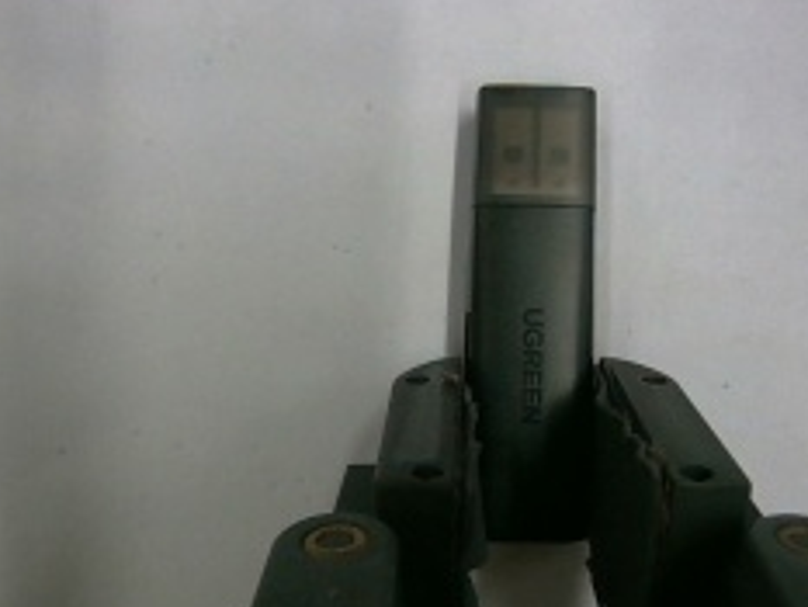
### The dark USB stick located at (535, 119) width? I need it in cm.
1.4 centimetres

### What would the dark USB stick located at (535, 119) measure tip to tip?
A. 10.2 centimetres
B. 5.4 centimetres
B

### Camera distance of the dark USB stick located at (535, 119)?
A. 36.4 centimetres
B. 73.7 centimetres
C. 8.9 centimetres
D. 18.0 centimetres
C

